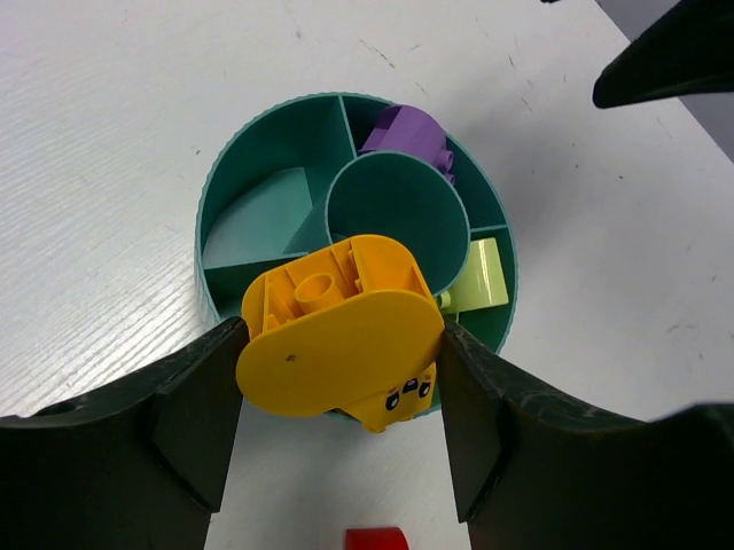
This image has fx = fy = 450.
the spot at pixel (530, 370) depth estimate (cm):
32
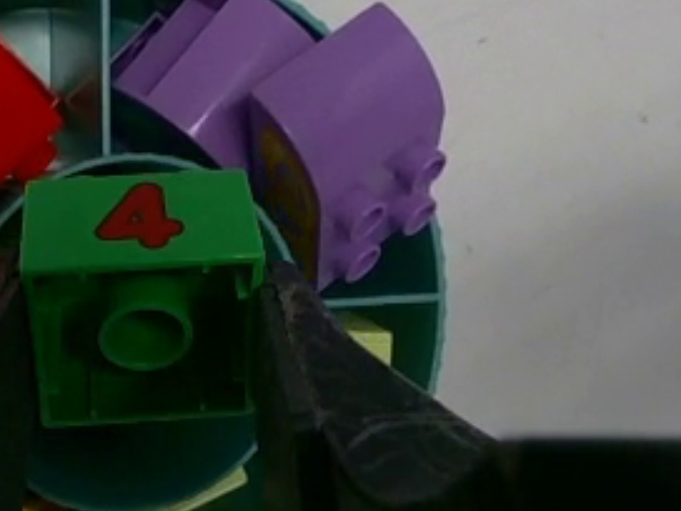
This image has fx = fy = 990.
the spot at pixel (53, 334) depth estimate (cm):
13
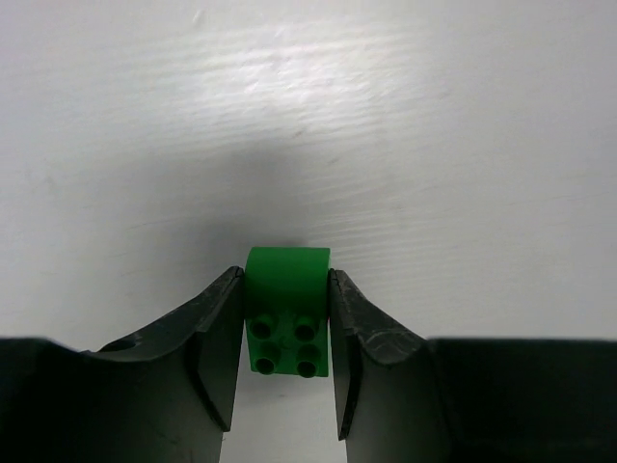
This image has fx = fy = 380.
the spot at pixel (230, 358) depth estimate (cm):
12
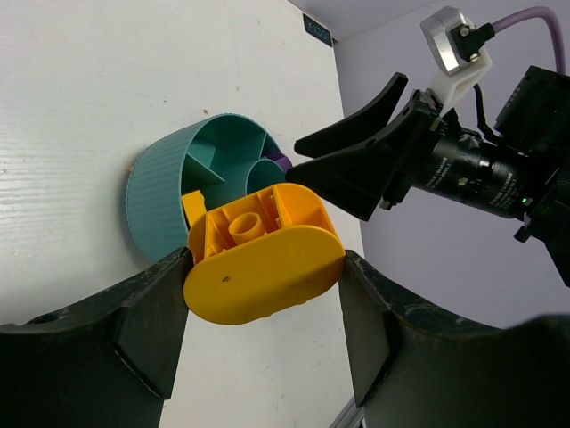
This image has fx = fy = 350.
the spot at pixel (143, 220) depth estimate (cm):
28
